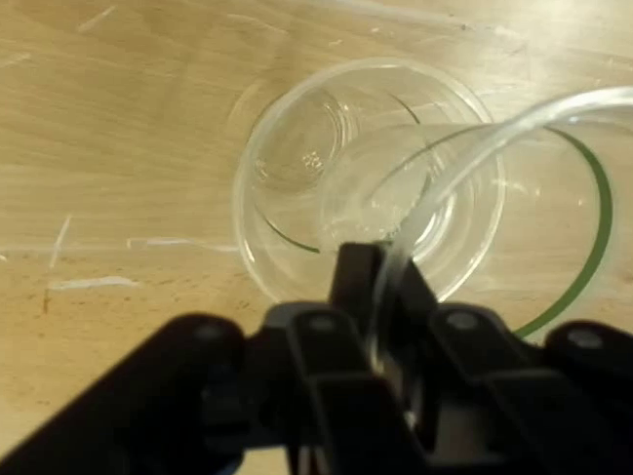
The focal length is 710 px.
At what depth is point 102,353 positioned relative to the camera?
1.149 feet

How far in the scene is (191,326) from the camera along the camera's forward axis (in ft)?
0.420

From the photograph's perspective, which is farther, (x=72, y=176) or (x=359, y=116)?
(x=359, y=116)

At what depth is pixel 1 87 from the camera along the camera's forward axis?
296 millimetres

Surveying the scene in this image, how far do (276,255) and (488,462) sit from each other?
263mm

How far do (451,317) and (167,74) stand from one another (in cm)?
21.6

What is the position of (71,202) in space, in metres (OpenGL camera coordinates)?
(-0.113, 0.016, -0.320)

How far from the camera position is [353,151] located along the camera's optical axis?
0.347m

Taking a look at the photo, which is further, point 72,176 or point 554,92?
point 554,92

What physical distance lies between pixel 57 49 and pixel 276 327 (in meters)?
0.213

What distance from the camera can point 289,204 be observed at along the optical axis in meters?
0.349

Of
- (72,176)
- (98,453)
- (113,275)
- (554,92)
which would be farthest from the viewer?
(554,92)

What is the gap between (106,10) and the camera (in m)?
0.297

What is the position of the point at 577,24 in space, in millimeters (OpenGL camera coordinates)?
(125, 102, -356)

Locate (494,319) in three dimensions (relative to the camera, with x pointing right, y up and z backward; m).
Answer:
(0.033, -0.016, -0.138)

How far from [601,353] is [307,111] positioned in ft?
0.754

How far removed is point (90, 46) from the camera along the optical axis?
30.0 centimetres

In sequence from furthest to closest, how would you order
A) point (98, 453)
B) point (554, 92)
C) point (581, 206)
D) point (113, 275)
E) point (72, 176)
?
1. point (581, 206)
2. point (554, 92)
3. point (113, 275)
4. point (72, 176)
5. point (98, 453)

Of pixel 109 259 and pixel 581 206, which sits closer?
pixel 109 259

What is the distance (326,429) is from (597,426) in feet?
0.118

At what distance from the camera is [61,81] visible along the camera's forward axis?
11.88 inches

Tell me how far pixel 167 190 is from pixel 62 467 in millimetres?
249

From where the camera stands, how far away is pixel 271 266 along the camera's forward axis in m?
0.359
